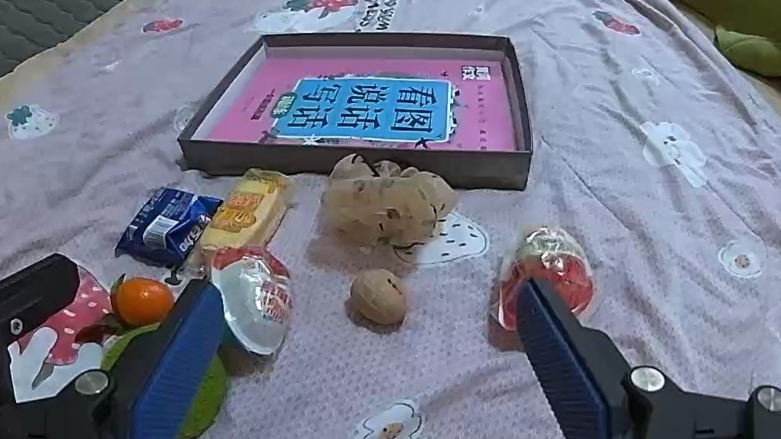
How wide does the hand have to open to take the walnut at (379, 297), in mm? approximately 33 mm
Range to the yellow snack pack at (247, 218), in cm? approximately 31.7 cm
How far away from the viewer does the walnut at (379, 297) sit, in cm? approximately 25.5 cm
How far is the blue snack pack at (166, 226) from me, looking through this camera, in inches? approximately 12.6 in
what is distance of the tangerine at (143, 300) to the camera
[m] approximately 0.258 m
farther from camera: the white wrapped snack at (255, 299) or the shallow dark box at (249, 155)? the shallow dark box
